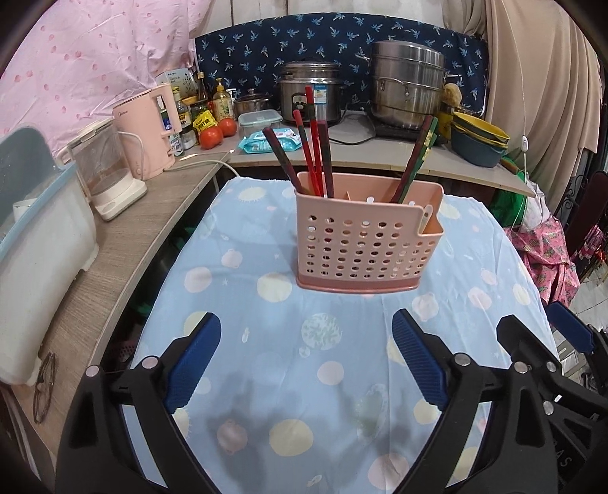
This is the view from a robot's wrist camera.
Please tell me the depth of the wooden counter at x=114, y=266 as seen from the camera.
a) 17.3 cm b) 30.0 cm
Answer: b) 30.0 cm
The blue spotted tablecloth at x=304, y=380 — depth?
a) 23.4 cm b) 39.8 cm
Answer: a) 23.4 cm
Does the camera see the rice cooker at x=326, y=110 from a shorter distance than the steel steamer pot at x=409, y=84?
a) Yes b) No
Answer: b) No
How much further from the camera does the surface at x=203, y=228 appear to be than the pink perforated utensil basket at x=365, y=243?
a) 34.1 cm b) 10.9 cm c) 16.0 cm d) 23.3 cm
Answer: c) 16.0 cm
Could you estimate how far the pink kettle at x=146, y=129 is from the camera?
a) 45.0 cm b) 65.0 cm
Answer: a) 45.0 cm
What's the distance to the surface at x=342, y=441 from the camera position?
a) 9.8 cm b) 18.1 cm c) 33.4 cm
Answer: b) 18.1 cm
Please identify which of the surface at x=301, y=64 and the surface at x=396, y=364 is nearest the camera.
a) the surface at x=396, y=364 b) the surface at x=301, y=64
Answer: a) the surface at x=396, y=364
